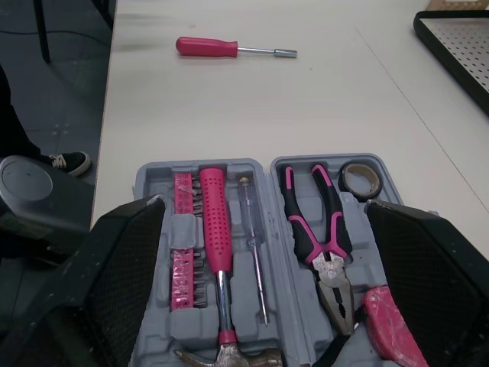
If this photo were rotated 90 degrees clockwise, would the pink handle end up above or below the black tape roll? above
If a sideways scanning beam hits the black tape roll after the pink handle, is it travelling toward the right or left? right
